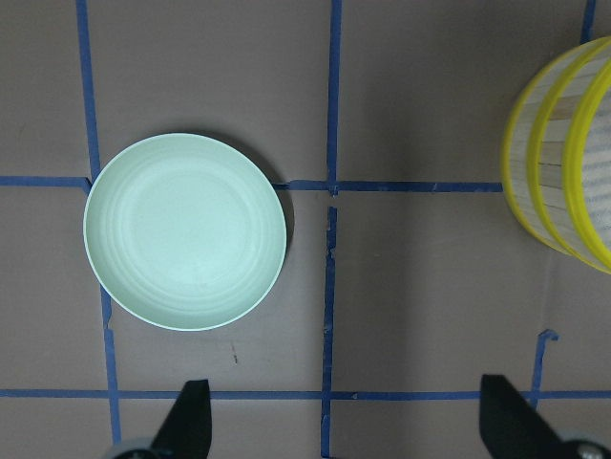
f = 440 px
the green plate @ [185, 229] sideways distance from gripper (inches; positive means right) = -5.6
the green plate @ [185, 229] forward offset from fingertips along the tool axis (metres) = 0.305
